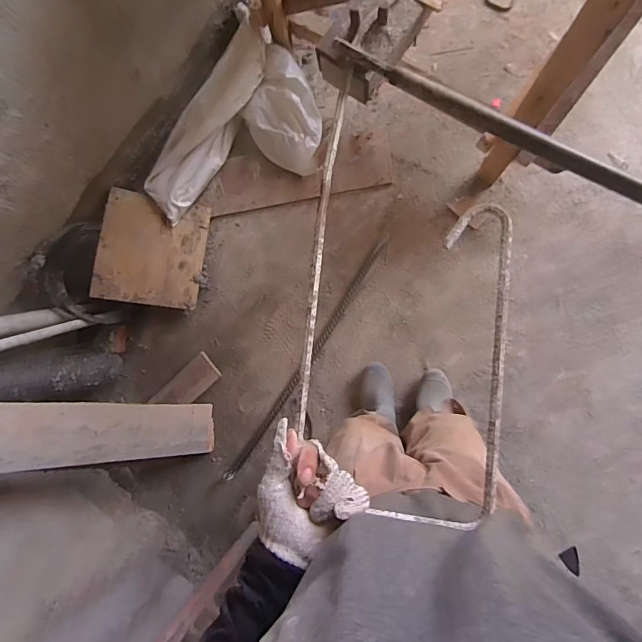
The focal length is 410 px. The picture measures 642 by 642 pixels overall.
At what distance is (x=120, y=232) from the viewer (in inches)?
54.78

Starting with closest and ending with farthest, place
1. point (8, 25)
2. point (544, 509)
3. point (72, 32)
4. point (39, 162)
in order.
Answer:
point (8, 25) → point (72, 32) → point (39, 162) → point (544, 509)

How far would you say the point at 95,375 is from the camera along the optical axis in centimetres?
138.5

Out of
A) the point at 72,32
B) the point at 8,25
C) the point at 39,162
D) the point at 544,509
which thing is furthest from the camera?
the point at 544,509

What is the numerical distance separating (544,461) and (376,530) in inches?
45.15

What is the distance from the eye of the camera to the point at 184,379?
144.0 centimetres

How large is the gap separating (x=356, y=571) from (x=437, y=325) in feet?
3.727

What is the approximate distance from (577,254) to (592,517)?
0.821 metres

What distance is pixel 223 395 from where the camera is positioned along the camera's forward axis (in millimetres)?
1446

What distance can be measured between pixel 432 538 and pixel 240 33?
4.851 feet

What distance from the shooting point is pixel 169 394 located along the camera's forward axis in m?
1.428

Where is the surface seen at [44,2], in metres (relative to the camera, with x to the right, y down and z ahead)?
(-0.606, -0.698, 0.904)

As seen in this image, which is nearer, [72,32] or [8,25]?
[8,25]

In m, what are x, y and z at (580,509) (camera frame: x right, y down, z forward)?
(0.811, 0.588, 1.291)

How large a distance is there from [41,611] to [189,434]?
0.551 m

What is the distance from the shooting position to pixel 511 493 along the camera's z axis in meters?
0.577

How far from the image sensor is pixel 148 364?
4.842ft

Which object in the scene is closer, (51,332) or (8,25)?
(8,25)

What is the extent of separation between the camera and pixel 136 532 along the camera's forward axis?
1.290 meters

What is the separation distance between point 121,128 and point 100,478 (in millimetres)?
1141

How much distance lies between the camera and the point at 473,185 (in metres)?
1.368

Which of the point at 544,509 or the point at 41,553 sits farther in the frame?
the point at 544,509

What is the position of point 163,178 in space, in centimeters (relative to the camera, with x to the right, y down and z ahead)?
(-53.7, -48.5, 140.8)
